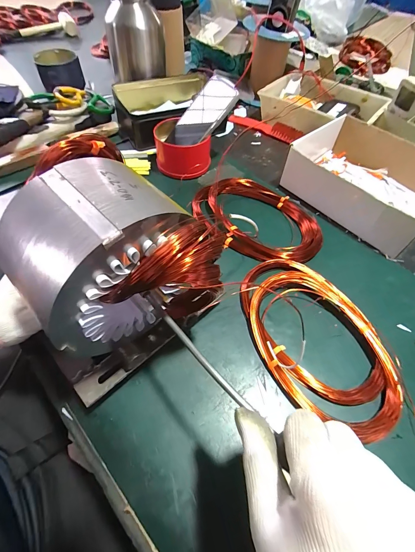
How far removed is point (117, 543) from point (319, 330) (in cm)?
40.2

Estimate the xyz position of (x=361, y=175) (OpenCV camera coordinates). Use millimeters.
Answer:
(298, -195, 534)

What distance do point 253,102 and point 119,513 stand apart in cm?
83.6

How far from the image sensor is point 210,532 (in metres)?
0.352

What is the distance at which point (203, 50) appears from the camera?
775 millimetres

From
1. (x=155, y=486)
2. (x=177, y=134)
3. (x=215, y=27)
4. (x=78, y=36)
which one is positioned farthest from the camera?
(x=78, y=36)

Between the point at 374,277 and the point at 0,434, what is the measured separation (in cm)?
58.2

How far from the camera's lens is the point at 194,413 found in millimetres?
301

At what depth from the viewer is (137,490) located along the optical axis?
0.861 feet

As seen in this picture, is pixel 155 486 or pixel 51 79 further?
pixel 51 79

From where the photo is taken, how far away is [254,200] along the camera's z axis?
49.6cm

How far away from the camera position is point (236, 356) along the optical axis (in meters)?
0.337

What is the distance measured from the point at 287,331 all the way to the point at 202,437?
0.163 meters

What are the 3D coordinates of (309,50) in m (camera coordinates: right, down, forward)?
(0.274, -0.609, 0.742)

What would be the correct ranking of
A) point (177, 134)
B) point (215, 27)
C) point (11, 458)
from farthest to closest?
point (215, 27), point (177, 134), point (11, 458)

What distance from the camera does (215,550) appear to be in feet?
1.107

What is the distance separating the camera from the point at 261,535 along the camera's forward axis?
0.146 meters

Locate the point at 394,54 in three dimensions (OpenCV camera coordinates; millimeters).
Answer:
(597, -709, 882)

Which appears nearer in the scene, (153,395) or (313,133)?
(153,395)

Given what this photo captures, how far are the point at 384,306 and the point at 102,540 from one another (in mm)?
502

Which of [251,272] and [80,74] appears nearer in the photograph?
[251,272]

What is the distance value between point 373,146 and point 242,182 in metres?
0.262

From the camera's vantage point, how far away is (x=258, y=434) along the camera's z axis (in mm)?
172
